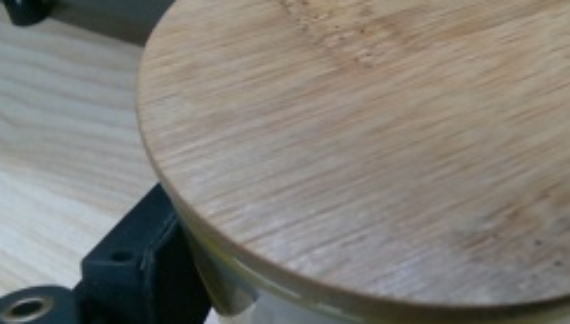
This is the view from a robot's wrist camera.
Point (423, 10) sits 7.4 cm from the camera.
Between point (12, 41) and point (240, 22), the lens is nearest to point (240, 22).
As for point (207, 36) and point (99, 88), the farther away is point (99, 88).
